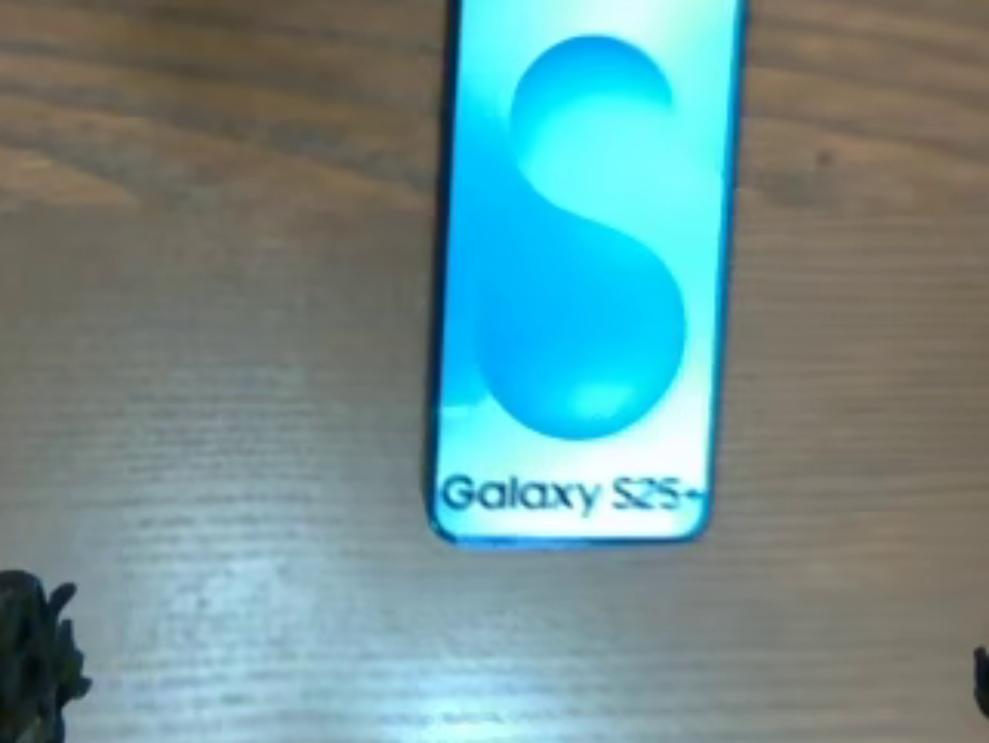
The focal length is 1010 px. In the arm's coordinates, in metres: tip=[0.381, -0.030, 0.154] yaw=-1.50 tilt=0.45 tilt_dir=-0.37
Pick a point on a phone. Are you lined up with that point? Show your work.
Phone: at (596, 4)
Spot straight below the gripper: (388, 379)
Offset right in the picture: about 0.050 m
Offset up in the picture: about 0.095 m
Picture right, in the arm's axes = (cos(yaw), sin(yaw)) = (cos(-1.50), sin(-1.50)) = (0.071, -0.997)
Picture up, in the arm's axes = (-sin(yaw), cos(yaw)) = (0.997, 0.071)
Move = offset right * picture right + offset up * picture up = 0.050 * (0.071, -0.997) + 0.095 * (0.997, 0.071) = (0.098, -0.043) m
Goal = tip + move = (0.381, -0.030) + (0.098, -0.043) = (0.479, -0.073) m
Length of the move = sqrt(0.098^2 + (-0.043)^2) = 0.107 m
Lined up (within 0.02 m)? 0.107 >= 0.02, so no
